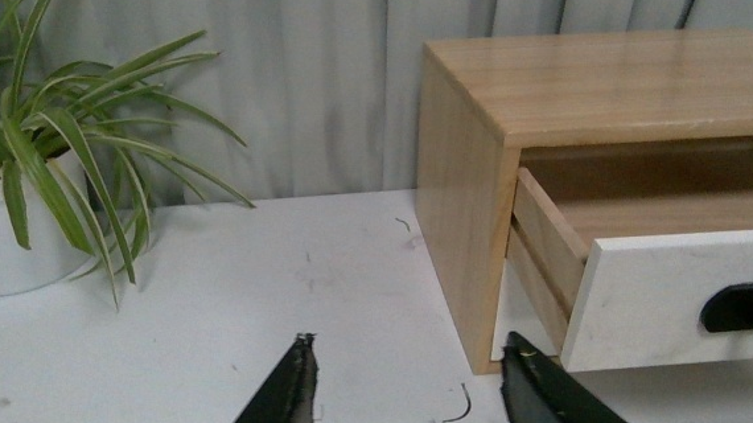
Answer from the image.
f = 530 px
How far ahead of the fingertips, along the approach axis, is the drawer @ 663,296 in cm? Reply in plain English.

It's 11.8 centimeters.

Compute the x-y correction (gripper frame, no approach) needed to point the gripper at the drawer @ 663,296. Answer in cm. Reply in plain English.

It's 14.1 centimeters right and 8.3 centimeters down in the gripper's frame.

